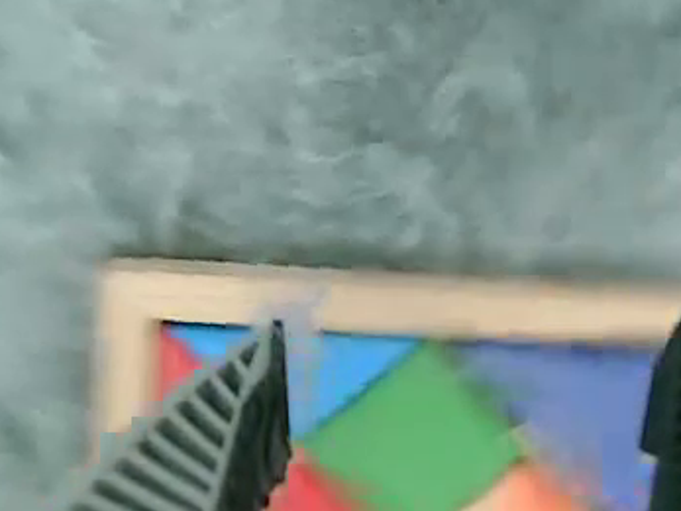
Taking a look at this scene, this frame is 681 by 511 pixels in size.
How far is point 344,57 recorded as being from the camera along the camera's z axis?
169 mm

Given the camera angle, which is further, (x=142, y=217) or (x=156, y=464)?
(x=142, y=217)

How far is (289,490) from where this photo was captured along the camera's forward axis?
18.7 centimetres

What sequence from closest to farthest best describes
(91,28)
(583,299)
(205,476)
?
(205,476)
(91,28)
(583,299)

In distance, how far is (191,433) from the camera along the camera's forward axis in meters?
0.103

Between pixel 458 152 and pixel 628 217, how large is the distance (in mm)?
41

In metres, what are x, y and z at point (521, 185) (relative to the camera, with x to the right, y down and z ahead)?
(0.037, -0.014, 0.180)

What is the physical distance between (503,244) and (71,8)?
0.312ft

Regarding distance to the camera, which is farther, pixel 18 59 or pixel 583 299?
pixel 583 299

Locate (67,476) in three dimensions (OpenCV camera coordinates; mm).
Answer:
(-58, 47, 191)

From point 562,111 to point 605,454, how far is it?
0.077m

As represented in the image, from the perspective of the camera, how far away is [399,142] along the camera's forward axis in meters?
0.175

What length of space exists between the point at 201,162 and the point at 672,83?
0.314 feet

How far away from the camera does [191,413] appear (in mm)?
109

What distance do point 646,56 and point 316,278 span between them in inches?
3.12

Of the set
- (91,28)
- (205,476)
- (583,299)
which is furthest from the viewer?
(583,299)

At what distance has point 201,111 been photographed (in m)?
0.169

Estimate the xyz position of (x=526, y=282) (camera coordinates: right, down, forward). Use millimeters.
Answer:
(40, 6, 187)

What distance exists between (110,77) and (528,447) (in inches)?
4.50

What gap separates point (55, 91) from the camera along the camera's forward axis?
0.542 ft

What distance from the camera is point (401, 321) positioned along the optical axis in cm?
17.8

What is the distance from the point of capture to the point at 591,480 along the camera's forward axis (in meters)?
0.196

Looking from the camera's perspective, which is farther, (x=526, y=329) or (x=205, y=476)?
(x=526, y=329)
